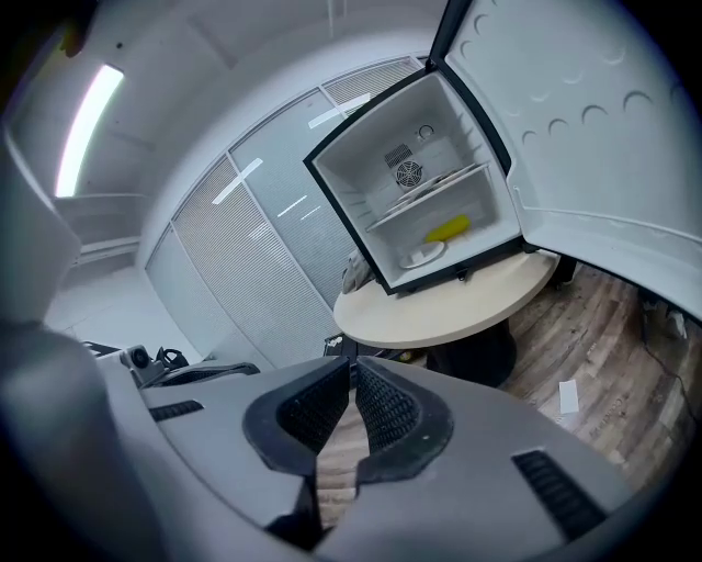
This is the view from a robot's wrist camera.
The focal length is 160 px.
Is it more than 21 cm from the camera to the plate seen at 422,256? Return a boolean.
true
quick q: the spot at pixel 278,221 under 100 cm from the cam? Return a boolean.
false
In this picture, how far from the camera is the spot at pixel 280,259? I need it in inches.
58.6 in
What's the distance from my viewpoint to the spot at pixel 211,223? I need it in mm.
1418 mm
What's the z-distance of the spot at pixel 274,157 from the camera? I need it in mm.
1263 mm
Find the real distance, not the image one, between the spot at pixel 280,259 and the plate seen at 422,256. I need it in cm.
135.7 cm
